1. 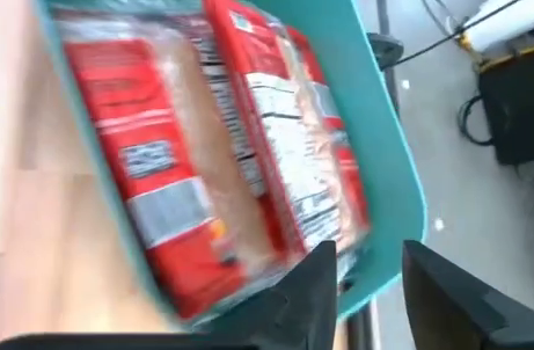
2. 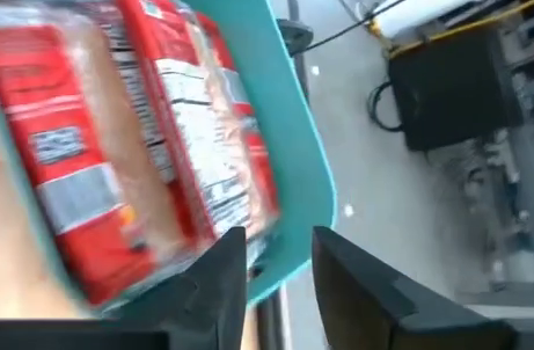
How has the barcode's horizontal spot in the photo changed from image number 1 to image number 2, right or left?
Left
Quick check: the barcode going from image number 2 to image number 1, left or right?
Right
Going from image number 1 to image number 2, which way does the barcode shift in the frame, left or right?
Left
